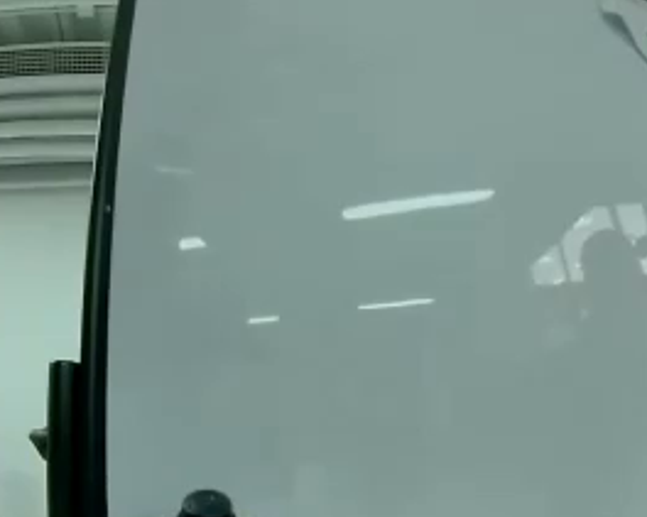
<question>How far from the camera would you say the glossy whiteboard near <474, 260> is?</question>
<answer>286 millimeters</answer>
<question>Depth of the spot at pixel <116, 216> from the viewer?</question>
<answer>246 millimeters</answer>
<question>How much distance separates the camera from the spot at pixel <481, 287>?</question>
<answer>279 millimeters</answer>
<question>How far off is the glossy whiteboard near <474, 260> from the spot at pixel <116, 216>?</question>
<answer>266 millimeters</answer>
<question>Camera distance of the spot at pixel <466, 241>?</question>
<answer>291 millimeters</answer>
